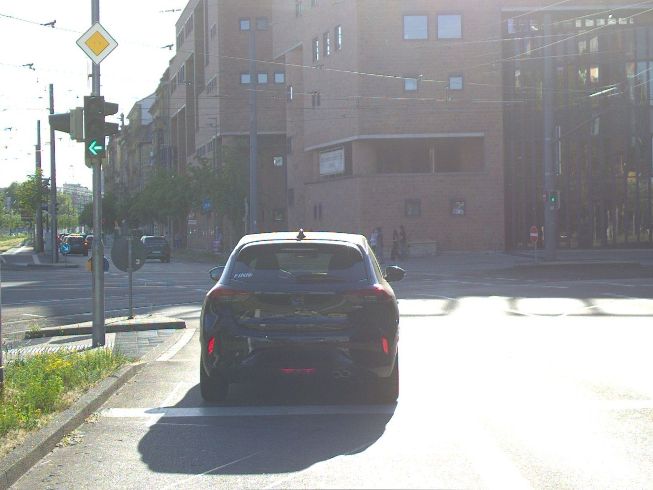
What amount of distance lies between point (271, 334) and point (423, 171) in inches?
2510

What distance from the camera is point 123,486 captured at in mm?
8106

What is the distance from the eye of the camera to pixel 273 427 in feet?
34.7

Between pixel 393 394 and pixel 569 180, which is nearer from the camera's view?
pixel 393 394

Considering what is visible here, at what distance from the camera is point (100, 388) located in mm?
12132

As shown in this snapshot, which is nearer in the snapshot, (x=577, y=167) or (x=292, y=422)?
(x=292, y=422)

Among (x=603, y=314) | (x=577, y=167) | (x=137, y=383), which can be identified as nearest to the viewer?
(x=137, y=383)

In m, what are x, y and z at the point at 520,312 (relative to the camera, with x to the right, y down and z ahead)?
(3.44, 1.20, 24.72)

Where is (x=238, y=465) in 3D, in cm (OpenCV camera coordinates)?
(-56, 141, 898)

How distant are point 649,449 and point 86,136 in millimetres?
10370

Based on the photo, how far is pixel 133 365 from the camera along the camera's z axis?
1448 centimetres

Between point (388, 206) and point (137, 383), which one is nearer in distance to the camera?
point (137, 383)

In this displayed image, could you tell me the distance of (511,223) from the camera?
244 feet

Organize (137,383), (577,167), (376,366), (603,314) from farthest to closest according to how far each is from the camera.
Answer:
1. (577,167)
2. (603,314)
3. (137,383)
4. (376,366)

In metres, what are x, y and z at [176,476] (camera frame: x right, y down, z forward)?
(-0.92, 1.41, 8.59)

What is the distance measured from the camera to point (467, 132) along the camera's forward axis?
244 ft

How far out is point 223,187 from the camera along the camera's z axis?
79417mm

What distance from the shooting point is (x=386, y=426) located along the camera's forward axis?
35.0 ft

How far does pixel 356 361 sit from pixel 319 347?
0.32 meters

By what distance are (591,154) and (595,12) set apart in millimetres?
8172

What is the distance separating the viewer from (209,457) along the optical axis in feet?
30.3

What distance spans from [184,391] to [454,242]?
62.4m

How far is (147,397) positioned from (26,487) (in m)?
4.17
